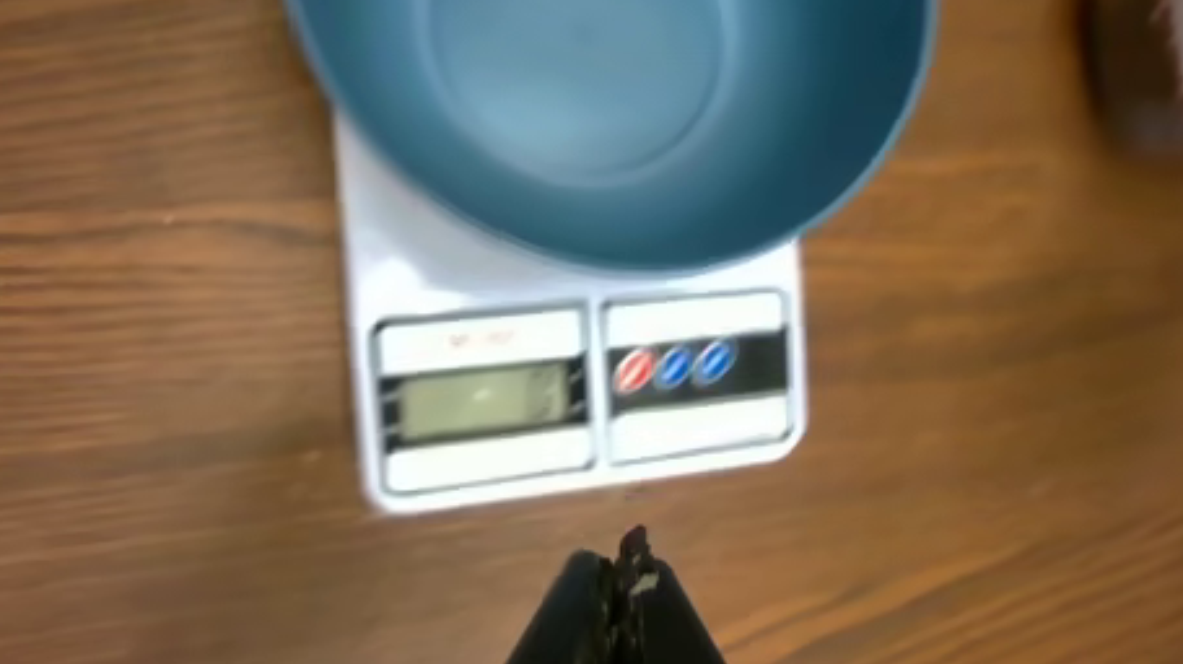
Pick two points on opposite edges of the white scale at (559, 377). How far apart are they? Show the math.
Real size ≈ 15.2 cm
Edges: (350, 319), (801, 288)
Size in the image = √((801 - 350)² + (319 - 288)²) = 452 px
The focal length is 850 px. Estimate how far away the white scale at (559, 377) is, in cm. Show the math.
Distance = focal length · real size / size in the image = 850 · 15.2 / 452 = 28.6 cm
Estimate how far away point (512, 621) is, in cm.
28.5
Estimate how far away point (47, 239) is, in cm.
25.3
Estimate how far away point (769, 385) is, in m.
0.298
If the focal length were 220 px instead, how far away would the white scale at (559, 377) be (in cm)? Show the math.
Distance = focal length · real size / size in the image = 220 · 15.2 / 452 = 7.4 cm
